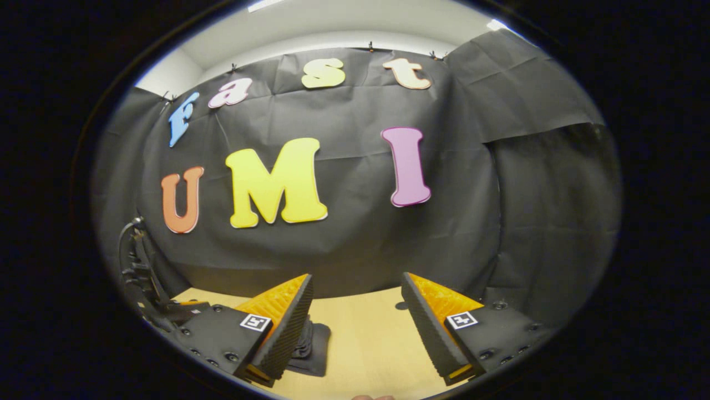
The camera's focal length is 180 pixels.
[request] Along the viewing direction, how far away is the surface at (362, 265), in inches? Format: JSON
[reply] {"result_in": 23.1}
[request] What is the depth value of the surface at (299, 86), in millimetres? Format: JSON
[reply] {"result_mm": 585}
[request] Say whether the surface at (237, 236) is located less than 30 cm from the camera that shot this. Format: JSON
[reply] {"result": false}
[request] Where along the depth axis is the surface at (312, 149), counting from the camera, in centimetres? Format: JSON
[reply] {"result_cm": 55.5}
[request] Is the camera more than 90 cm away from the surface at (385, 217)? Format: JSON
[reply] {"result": false}
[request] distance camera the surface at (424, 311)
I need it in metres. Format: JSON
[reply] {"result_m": 0.080}
